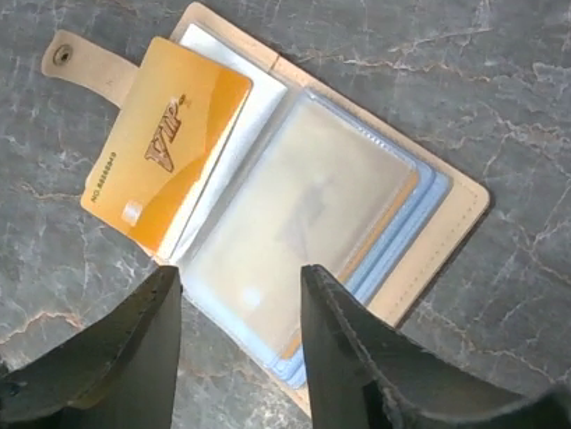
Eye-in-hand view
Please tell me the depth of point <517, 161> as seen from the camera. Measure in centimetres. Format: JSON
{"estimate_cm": 20.8}

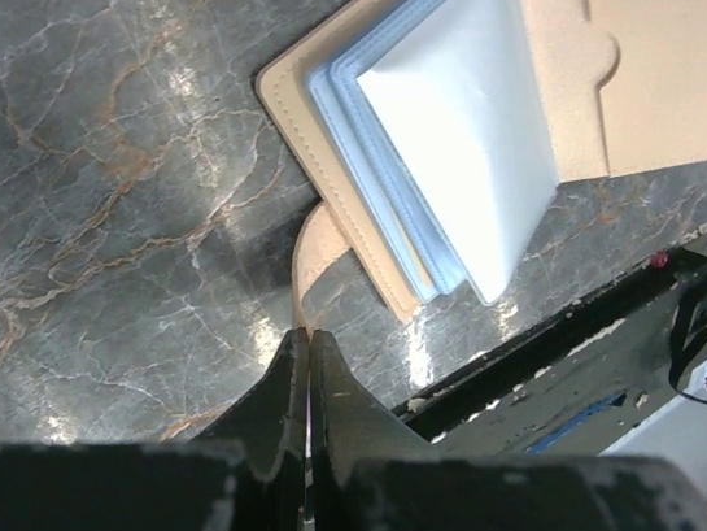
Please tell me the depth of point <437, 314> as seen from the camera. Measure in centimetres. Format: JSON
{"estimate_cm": 22.3}

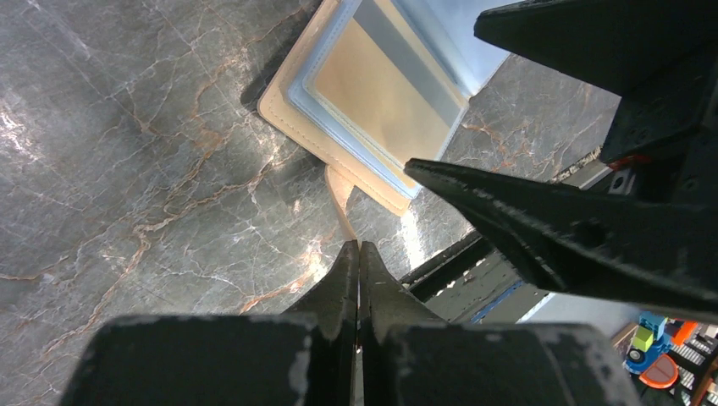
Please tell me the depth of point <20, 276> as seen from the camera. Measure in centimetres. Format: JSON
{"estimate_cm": 13.1}

